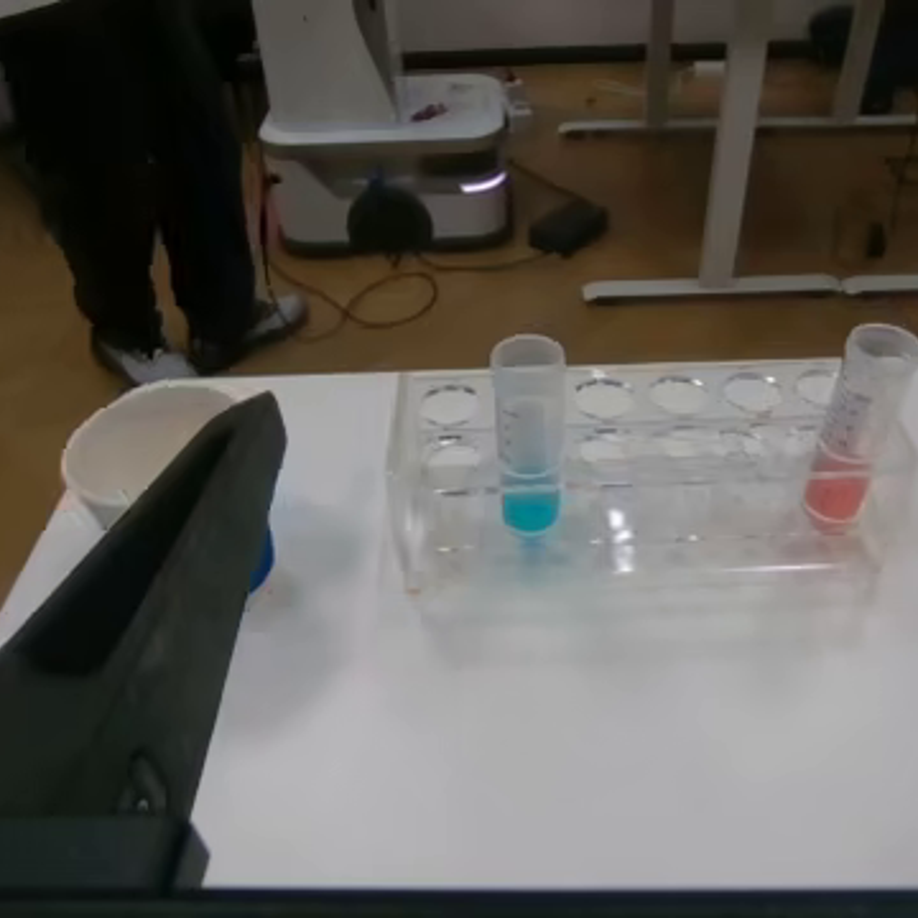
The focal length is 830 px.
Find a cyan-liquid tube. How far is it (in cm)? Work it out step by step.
Location: (531, 358)
Opposite edges: (498, 434), (562, 434)
Span in the image = 562 - 498 = 64 px
True span ~ 2.7 cm
Distance = focal length * true span / span in the image = 830 * 2.7 / 64 = 35.0 cm
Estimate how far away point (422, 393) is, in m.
0.407
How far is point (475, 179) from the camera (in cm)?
194.2
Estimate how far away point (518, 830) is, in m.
0.318
